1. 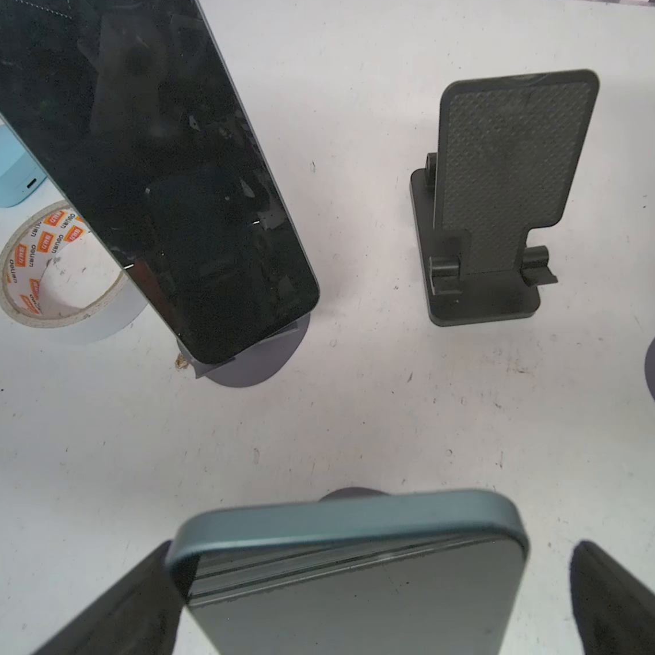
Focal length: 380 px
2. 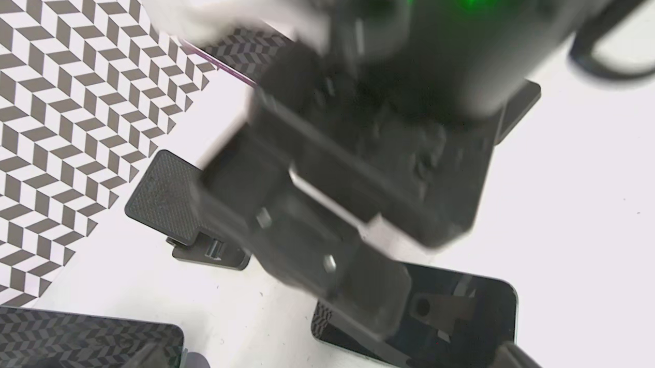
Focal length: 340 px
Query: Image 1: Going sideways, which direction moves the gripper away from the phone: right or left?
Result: Right
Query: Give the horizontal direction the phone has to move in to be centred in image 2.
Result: Left
